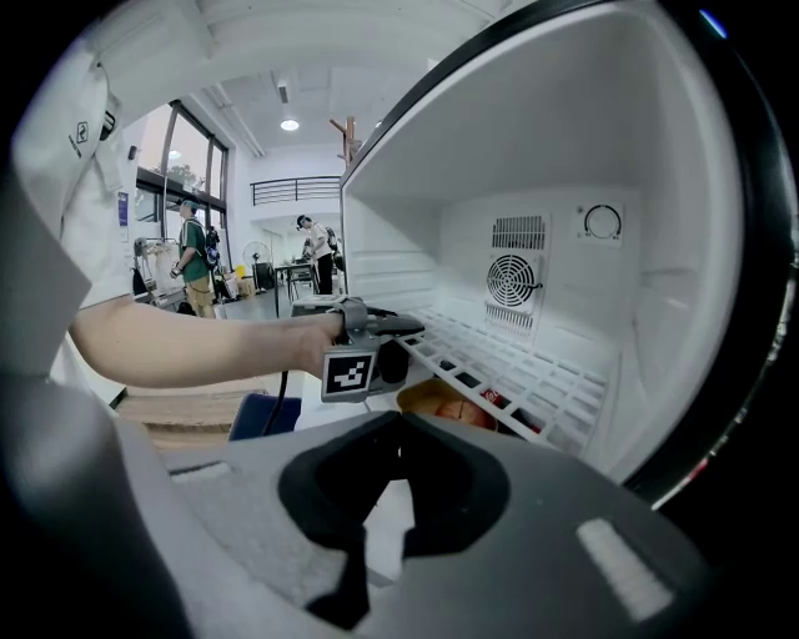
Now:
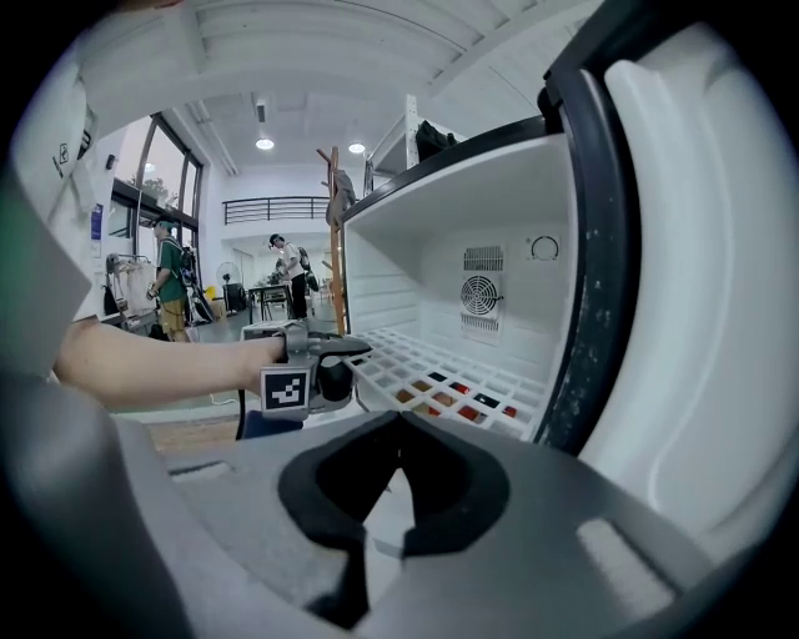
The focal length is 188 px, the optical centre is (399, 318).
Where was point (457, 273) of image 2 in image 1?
[484, 251]
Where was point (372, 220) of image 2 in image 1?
[371, 177]
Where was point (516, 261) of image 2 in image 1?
[562, 238]
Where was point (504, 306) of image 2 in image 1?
[543, 297]
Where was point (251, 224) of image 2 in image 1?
[279, 204]
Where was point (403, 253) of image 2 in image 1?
[418, 226]
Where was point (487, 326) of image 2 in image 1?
[519, 322]
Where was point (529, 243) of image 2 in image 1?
[582, 214]
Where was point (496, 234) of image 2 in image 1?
[536, 199]
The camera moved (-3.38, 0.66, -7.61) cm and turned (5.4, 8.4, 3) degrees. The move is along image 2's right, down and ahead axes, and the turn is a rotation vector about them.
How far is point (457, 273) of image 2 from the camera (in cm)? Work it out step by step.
In image 1: (484, 251)
Lens distortion: small
With the camera's turn undone = (484, 251) rotated by (-5.4, -8.4, -3) degrees = (448, 270)
Parallax in x = 448 - 457 = -9 px, too small to triangulate
Estimated depth ≈ 40.7 cm
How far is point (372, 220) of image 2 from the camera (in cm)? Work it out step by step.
In image 1: (371, 177)
Lens distortion: too large to triangulate
Estimated depth ≈ 31.5 cm
